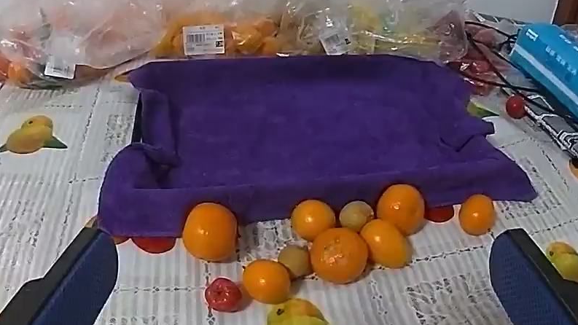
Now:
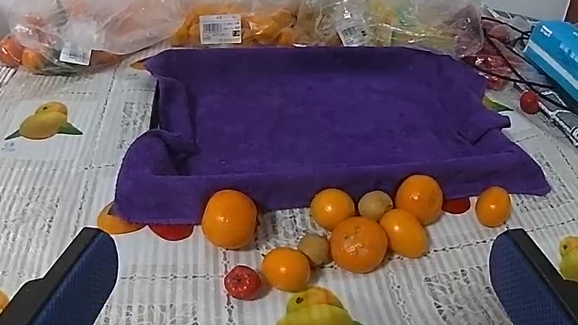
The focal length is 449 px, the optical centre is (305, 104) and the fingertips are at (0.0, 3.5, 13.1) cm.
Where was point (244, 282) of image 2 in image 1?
[224, 294]
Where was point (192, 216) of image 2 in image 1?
[173, 229]
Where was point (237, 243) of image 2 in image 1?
[218, 256]
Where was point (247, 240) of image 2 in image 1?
[228, 252]
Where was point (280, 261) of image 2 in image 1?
[260, 273]
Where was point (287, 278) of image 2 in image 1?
[267, 290]
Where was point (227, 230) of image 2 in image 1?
[207, 243]
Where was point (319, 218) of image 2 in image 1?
[300, 229]
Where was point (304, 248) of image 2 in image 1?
[284, 260]
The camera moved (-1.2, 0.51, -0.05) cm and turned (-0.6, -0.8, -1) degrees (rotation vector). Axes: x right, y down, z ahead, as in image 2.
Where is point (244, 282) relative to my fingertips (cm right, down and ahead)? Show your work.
Match in image 1: (224, 294)
Lens distortion: too large to triangulate
Depth by eye ≈ 28.4 cm
Right of the camera ≈ -4.0 cm
Down from the camera ≈ 12.0 cm
Offset = (right, down, depth) − fingertips = (-4.0, 12.0, 28.4) − (0.0, 3.5, 13.1) = (-4.0, 8.5, 15.3) cm
Between the fingers? no
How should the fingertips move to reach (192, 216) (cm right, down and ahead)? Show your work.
Match in image 1: (173, 229)
Lens distortion: too large to triangulate
Depth by eye ≈ 33.7 cm
Right of the camera ≈ -8.8 cm
Down from the camera ≈ 8.8 cm
Offset = (right, down, depth) − fingertips = (-8.8, 8.8, 33.7) − (0.0, 3.5, 13.1) = (-8.8, 5.3, 20.6) cm
Between the fingers? no
